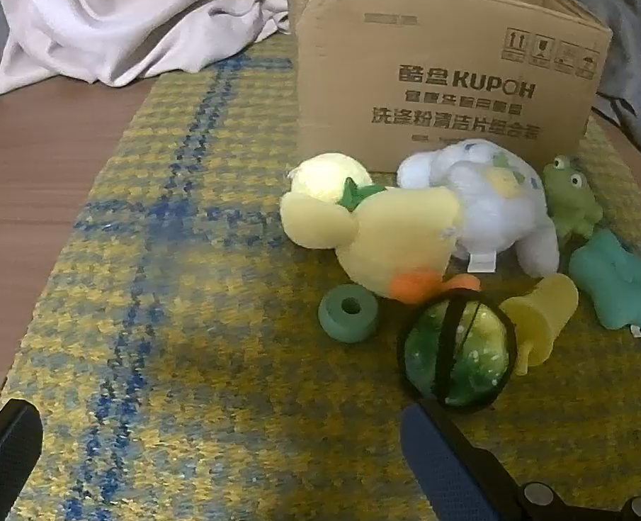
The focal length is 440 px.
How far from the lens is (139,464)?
0.19 m

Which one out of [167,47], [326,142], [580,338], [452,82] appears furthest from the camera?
[167,47]

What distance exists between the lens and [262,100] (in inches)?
16.23

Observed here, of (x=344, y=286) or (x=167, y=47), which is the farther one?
(x=167, y=47)

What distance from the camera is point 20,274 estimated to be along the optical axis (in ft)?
0.87

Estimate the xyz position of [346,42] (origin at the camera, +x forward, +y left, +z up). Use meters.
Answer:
(0.252, -0.022, 0.136)

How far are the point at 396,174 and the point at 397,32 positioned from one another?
119 millimetres

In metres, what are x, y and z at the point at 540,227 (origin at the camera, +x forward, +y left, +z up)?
(0.274, -0.154, 0.024)

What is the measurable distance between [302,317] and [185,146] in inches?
7.92

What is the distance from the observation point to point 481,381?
0.18 m

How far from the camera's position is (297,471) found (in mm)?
195

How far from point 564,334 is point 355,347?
0.14m

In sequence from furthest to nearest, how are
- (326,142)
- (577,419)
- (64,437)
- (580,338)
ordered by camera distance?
(326,142) > (580,338) > (577,419) > (64,437)

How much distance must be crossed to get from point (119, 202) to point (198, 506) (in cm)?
23.5

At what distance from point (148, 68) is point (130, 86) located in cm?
3.0

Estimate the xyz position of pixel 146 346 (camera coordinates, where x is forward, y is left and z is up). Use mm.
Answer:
(234, 99, -50)

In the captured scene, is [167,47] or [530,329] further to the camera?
[167,47]

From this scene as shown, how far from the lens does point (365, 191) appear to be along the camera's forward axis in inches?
10.09

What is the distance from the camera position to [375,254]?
0.729 feet

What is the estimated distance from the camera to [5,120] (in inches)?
16.52

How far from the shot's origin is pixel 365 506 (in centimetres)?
18.5

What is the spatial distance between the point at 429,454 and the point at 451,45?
0.814 ft

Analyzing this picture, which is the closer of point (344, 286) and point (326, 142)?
point (344, 286)
